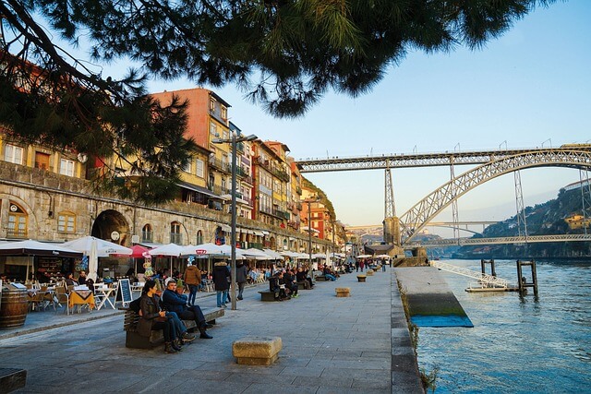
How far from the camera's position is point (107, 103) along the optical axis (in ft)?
21.0

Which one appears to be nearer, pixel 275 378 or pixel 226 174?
pixel 275 378

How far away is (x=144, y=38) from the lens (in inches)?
282

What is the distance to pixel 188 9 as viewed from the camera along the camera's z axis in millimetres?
6316

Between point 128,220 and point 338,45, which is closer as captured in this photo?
point 338,45

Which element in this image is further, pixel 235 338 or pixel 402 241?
pixel 402 241

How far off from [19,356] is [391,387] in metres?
5.82

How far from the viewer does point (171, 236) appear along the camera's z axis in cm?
3003

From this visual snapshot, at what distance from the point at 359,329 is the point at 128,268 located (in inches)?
807

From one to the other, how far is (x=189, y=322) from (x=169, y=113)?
3.86 meters

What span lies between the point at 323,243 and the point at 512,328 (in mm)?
58498

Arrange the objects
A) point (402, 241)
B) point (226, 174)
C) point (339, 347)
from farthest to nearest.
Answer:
1. point (402, 241)
2. point (226, 174)
3. point (339, 347)

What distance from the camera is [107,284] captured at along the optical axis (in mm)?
16953

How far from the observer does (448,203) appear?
250 ft

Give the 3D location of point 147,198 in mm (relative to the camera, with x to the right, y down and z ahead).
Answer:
(-2211, 28, 6656)

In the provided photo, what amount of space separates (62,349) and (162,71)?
16.5 feet

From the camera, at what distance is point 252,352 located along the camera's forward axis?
247 inches

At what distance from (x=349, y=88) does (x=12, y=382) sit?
5.21 meters

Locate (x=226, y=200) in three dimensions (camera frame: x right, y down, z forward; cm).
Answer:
(-660, 35, 4284)

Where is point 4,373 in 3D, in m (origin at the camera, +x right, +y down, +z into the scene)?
(-3.12, 1.89, 4.78)

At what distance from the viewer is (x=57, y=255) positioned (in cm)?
1539

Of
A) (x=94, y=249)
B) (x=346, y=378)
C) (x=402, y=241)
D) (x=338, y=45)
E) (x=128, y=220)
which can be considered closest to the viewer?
(x=338, y=45)

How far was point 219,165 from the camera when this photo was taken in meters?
40.7
